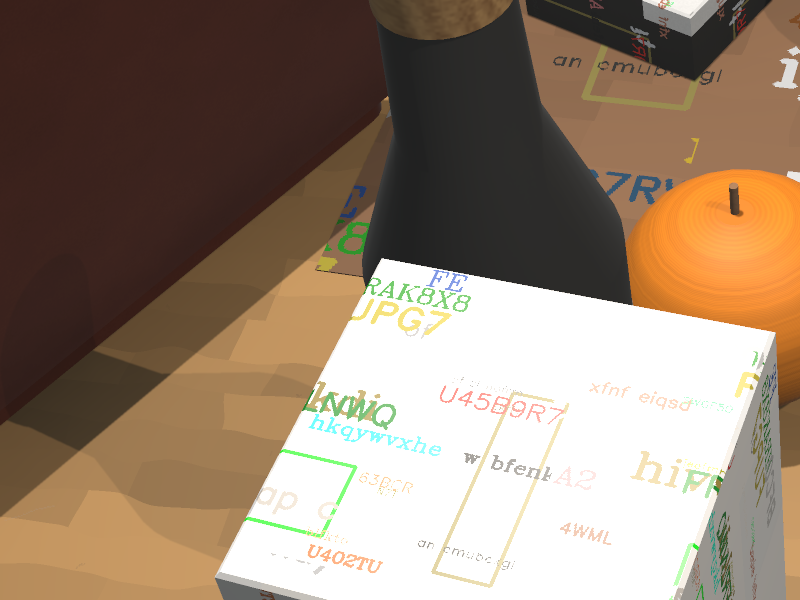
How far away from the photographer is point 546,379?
1.110 feet

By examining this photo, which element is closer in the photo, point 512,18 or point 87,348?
point 512,18

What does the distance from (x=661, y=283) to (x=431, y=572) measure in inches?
10.01

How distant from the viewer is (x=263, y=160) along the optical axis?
25.86 inches

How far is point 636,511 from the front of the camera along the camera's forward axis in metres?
0.318

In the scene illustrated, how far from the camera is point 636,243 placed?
1.872ft

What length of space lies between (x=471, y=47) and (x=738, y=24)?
1.038 ft

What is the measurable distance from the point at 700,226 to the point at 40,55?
18.3 cm

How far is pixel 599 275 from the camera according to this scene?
44.6 cm

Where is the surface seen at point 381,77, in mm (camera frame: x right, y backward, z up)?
(-6, -684, 75)

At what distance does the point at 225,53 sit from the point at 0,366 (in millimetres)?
116

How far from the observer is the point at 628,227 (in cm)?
64.8

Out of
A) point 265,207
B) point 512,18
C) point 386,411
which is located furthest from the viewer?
point 265,207

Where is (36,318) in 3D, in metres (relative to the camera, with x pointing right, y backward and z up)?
(-0.109, -0.610, -0.006)

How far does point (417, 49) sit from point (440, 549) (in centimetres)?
12.0

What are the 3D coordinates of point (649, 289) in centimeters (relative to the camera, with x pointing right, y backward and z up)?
(6.9, -56.0, 0.3)

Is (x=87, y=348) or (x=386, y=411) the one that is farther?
(x=87, y=348)

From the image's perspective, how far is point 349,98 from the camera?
0.675m

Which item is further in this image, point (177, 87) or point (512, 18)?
point (177, 87)

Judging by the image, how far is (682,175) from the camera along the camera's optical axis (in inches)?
25.98

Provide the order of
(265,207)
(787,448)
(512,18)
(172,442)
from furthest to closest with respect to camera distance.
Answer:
(265,207), (172,442), (787,448), (512,18)

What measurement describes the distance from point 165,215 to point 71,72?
97 mm

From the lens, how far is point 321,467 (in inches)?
13.14
